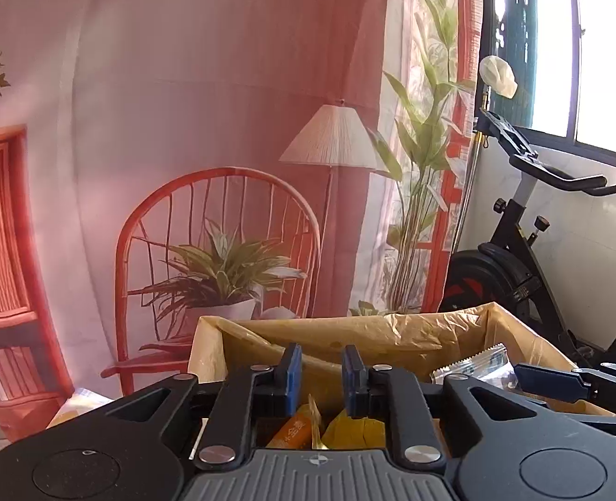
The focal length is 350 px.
**Please tell me the depth of the box @ (489, 323) as seen from the camera. Report lengths in cm.**
32.8 centimeters.

**Which is closest to the camera between point (189, 388) and point (326, 343)?**
Point (189, 388).

**How far is point (326, 343) located from point (181, 82)? Report lengths in cm.**
42.9 centimeters.

**Report the point-to-point distance between point (319, 305) and the box @ (489, 323). Report lengths in cm.**
47.3 centimeters.

**Which has the lower depth value, point (319, 305) or point (181, 82)?**
Point (181, 82).

**I'm checking: point (134, 264) further than 30 centimeters from the camera?**
Yes.

**Estimate the true distance between point (565, 157) and point (189, 388). Report lengths in cm.**
148.6 centimeters.

**Tell me the distance between the camera and point (156, 79). Report lengths in cm.**
43.9 centimeters.

